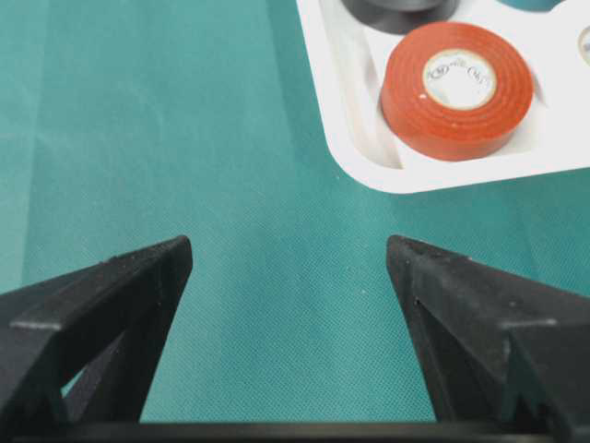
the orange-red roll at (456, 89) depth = 13 in.
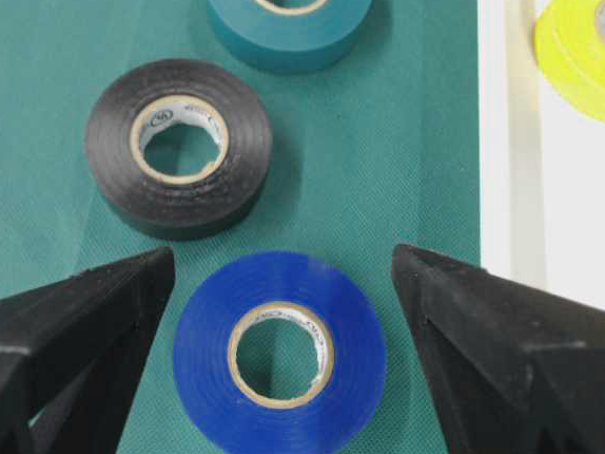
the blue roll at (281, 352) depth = 10 in.
